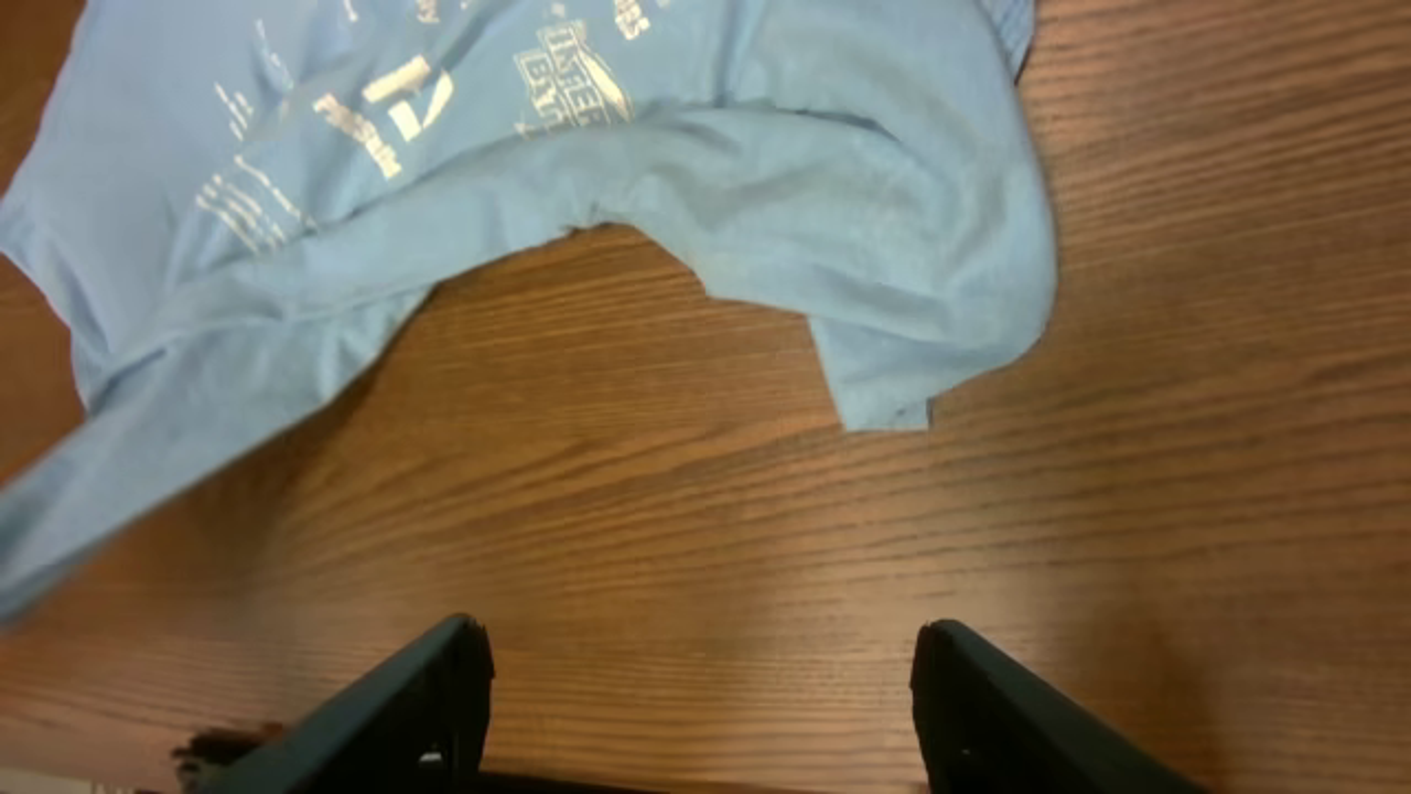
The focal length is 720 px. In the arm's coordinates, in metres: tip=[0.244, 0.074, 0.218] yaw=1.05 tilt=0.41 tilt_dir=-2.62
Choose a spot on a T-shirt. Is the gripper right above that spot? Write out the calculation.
T-shirt: pixel (305, 153)
Where the gripper would land: (885, 372)
Offset right in the image ~ -0.324 m
Offset up in the image ~ 0.097 m
Image right, in the arm's axes = (cos(yaw), sin(yaw)) = (cos(1.05), sin(1.05)) = (0.498, 0.867)
Image up, in the arm's axes = (-sin(yaw), cos(yaw)) = (-0.867, 0.498)
Move = offset right * image right + offset up * image up = -0.324 * (0.498, 0.867) + 0.097 * (-0.867, 0.498) = (-0.245, -0.233) m
New position = tip + move = (0.244, 0.074) + (-0.245, -0.233) = (-0.001, -0.159) m
Length of the move = sqrt((-0.245)**2 + (-0.233)**2) = 0.338 m
Lined up (within 0.02 m)? 0.338 >= 0.02, so no
